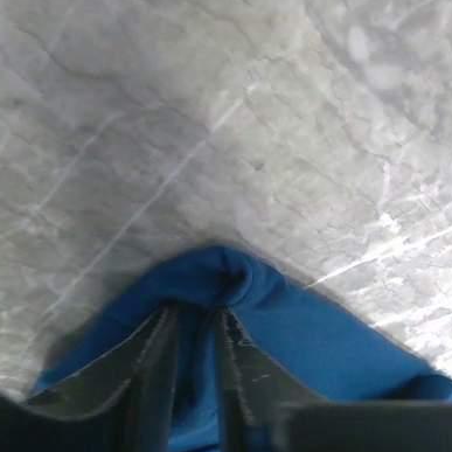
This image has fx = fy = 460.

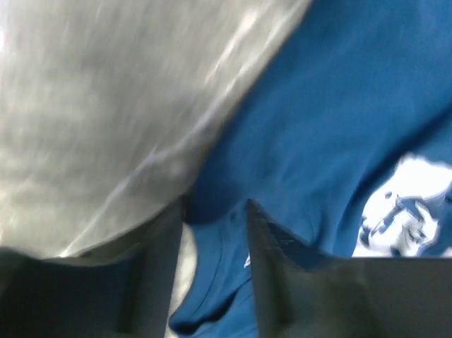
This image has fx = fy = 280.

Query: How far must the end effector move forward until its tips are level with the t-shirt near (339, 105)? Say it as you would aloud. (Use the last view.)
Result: Five centimetres.
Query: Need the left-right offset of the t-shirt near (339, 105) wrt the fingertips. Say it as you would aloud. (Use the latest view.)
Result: Right: seven centimetres.
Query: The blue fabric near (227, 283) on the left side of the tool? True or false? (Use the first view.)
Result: False.
